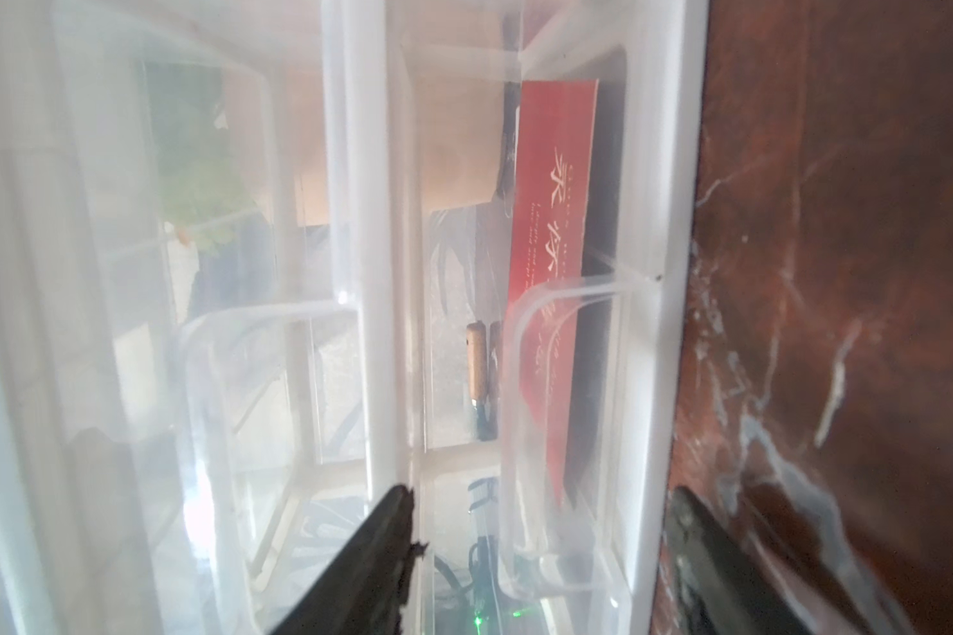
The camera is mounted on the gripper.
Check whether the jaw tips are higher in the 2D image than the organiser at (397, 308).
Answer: No.
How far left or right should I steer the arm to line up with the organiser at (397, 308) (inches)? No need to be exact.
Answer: 1 in to the left.
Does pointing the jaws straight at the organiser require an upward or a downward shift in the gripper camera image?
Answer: Up.
